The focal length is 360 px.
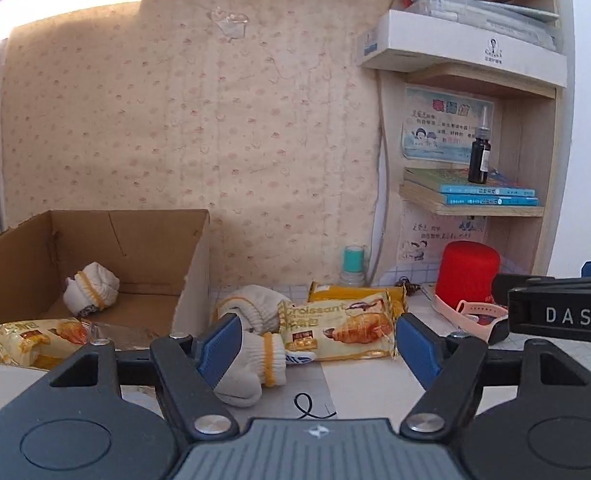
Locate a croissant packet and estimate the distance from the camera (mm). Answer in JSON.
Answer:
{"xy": [336, 330], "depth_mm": 335}

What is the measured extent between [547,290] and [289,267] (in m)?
0.409

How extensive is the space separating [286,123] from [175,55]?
17.6cm

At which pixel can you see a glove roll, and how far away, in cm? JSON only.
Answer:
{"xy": [90, 289], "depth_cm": 36.9}

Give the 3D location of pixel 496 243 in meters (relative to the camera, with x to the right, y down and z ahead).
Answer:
(0.298, 0.007, 0.478)

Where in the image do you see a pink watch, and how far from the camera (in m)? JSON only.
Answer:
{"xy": [474, 315], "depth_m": 0.386}

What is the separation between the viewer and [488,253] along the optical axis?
403 millimetres

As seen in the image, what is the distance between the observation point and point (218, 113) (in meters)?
0.436

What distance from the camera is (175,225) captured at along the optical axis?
431mm

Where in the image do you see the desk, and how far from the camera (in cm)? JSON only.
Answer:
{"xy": [367, 388], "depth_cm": 30.6}

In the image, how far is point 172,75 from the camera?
416mm

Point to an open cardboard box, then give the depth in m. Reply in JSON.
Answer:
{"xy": [81, 252], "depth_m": 0.420}

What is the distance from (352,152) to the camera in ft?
1.523

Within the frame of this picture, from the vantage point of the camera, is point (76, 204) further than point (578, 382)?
Yes

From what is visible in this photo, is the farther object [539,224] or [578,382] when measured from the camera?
[539,224]

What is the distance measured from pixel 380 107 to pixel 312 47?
0.389 feet

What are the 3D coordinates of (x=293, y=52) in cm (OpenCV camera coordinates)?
(-0.6, -23.9, 41.8)

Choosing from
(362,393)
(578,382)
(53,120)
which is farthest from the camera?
(53,120)

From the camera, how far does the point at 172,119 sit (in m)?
0.431

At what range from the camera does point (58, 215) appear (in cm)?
40.3

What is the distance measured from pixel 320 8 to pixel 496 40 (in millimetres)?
229

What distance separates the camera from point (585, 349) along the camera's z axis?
1.067ft

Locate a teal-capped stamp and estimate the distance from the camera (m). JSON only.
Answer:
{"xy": [353, 265], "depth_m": 0.498}
